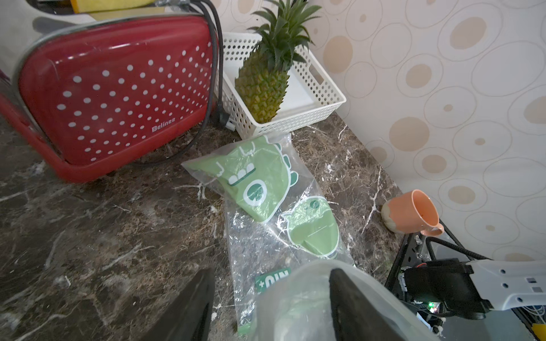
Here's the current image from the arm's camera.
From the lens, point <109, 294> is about 24.1 cm away.
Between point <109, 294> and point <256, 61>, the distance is 39.7 cm.
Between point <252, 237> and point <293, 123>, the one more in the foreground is point <252, 237>.
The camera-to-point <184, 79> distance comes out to 28.2 cm.
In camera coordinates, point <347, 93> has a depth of 67.9 cm.
